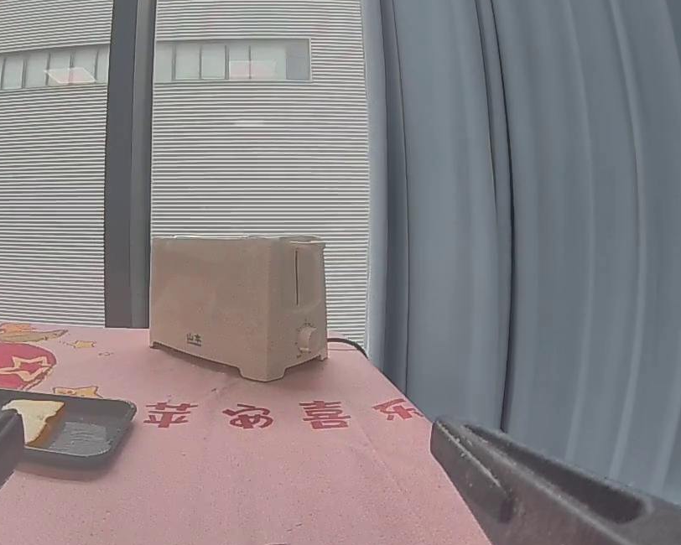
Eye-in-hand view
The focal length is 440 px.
Tell me how far it is between the spot at (528, 90) and the spot at (110, 489). [centimetres]
102.4cm.

Is the spot at (470, 38) in excess of 200cm from the lens?
No.

Range to the spot at (573, 106)? [centimetres]
94.0cm.

The spot at (345, 289) — depth? [centimetres]
110.2cm.

Where along the depth axis is the spot at (110, 489), counting from the camera? [centimetres]
25.2cm.

Can you tell me whether the spot at (528, 90) or the spot at (54, 371) is closer to the camera?
The spot at (54, 371).

